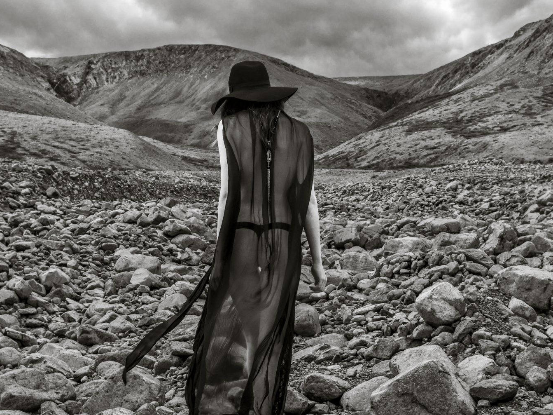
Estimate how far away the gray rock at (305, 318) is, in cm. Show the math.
Opposite edges: (307, 303), (307, 337)
Actual size: about 30.4 cm
Size in pixels = 337 - 303 = 34 px
Focal length: about 610 px
Depth = focal length * actual size / size in pixels = 610 * 30.4 / 34 = 545.4 cm
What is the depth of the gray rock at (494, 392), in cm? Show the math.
Opposite edges: (469, 388), (516, 393)
Actual size: about 28.7 cm
Size in pixels = sqrt((516 - 469)^2 + (393 - 388)^2) = 47 px
Depth = focal length * actual size / size in pixels = 610 * 28.7 / 47 = 372.5 cm
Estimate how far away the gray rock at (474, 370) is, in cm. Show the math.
Opposite edges: (459, 377), (492, 359)
Actual size: about 25.1 cm
Size in pixels = sqrt((492 - 459)^2 + (377 - 359)^2) = 38 px
Depth = focal length * actual size / size in pixels = 610 * 25.1 / 38 = 402.9 cm
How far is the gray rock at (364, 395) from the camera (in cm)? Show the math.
Opposite edges: (341, 405), (390, 379)
Actual size: about 36.6 cm
Size in pixels = sqrt((390 - 341)^2 + (405 - 379)^2) = 55 px
Depth = focal length * actual size / size in pixels = 610 * 36.6 / 55 = 405.9 cm
